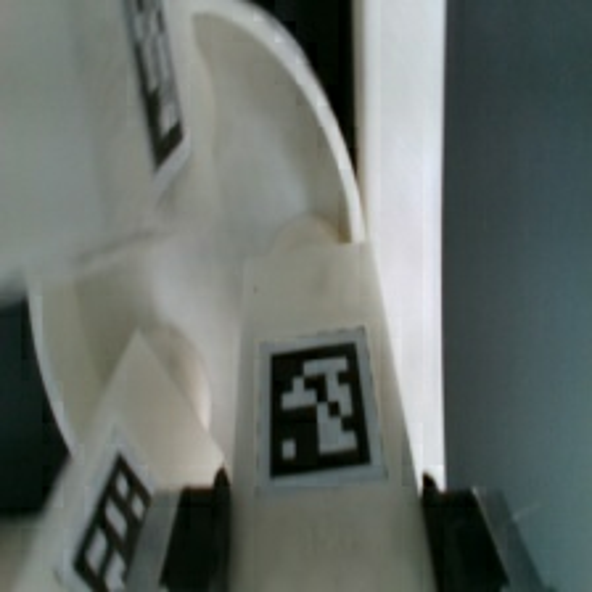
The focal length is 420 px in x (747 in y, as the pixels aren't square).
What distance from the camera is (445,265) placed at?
0.15 meters

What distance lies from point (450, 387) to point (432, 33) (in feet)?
0.27

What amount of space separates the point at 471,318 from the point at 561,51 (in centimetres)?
5.7

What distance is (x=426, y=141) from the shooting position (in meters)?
0.11

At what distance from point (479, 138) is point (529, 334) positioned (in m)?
0.05

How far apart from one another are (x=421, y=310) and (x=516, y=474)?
0.252 feet

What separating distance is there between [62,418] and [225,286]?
55 millimetres

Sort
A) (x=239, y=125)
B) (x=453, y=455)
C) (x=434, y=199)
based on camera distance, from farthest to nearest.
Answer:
(x=453, y=455) → (x=239, y=125) → (x=434, y=199)

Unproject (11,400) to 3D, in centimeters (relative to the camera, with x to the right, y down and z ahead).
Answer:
(-11.3, 2.4, 16.4)

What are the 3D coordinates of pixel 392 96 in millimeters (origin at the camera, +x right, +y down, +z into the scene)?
(24, -29, 109)

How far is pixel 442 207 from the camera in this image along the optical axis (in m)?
0.14

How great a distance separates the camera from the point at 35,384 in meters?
0.16

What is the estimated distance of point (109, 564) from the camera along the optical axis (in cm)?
9.8

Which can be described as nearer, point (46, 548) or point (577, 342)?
point (46, 548)

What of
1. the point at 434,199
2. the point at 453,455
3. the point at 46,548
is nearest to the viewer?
the point at 46,548

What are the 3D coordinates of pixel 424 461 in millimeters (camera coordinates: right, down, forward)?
(39, 30, 130)

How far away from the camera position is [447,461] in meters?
0.16

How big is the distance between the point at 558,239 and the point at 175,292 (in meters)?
0.13

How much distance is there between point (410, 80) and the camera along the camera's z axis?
0.11 m

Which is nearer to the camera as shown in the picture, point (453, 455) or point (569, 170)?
point (569, 170)

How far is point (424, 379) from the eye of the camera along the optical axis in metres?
0.12

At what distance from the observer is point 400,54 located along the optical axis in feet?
0.35

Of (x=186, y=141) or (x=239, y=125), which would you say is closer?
(x=186, y=141)
